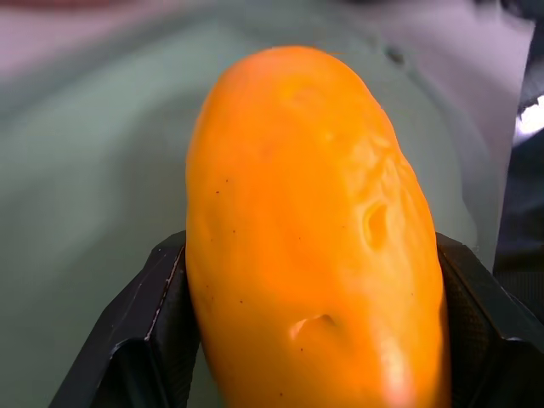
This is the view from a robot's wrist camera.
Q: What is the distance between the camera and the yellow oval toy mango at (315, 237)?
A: Approximately 5.8 centimeters
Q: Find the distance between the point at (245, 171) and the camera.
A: Approximately 6.3 centimeters
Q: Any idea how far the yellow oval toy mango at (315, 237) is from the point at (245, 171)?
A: Approximately 1.8 centimeters
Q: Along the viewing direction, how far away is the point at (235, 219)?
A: Approximately 6.2 centimeters
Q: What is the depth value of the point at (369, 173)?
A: Approximately 6.4 centimeters
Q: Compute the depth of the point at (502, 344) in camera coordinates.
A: Approximately 5.5 centimeters
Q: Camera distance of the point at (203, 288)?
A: Approximately 6.5 centimeters
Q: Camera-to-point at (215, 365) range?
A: Approximately 6.6 centimeters
